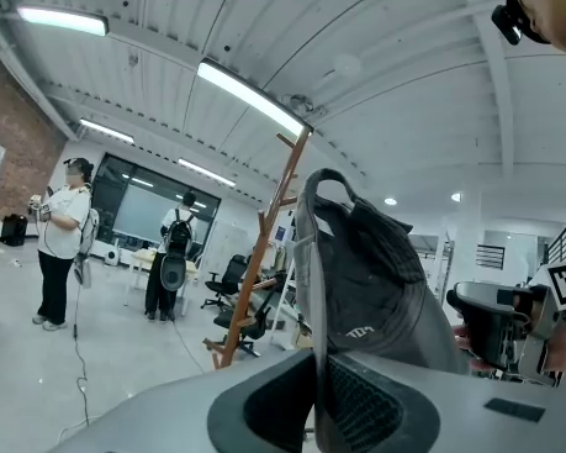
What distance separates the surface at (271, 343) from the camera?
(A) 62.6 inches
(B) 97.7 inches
B
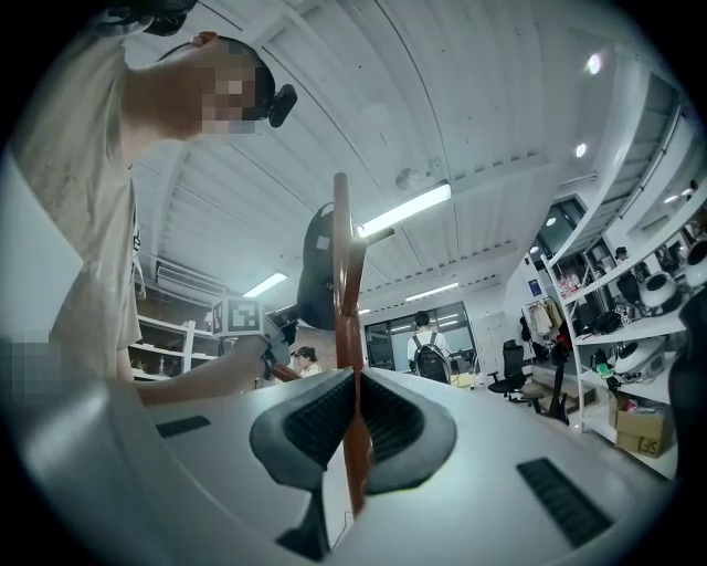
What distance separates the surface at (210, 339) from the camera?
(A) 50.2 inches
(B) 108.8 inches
B
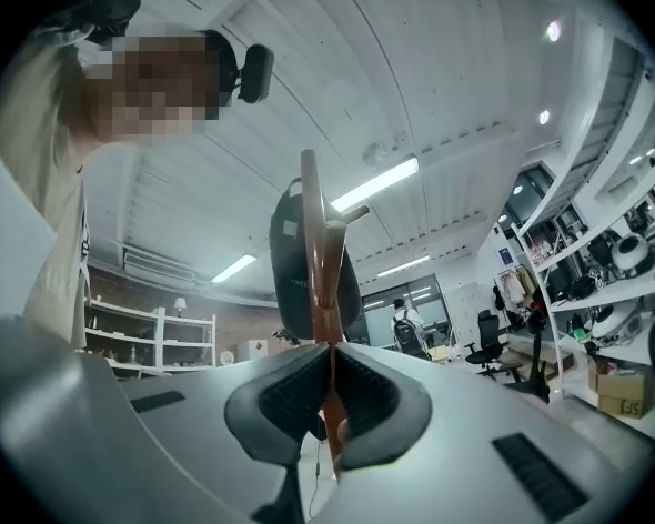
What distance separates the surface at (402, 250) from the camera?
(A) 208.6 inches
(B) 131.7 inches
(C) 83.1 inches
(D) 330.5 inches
B
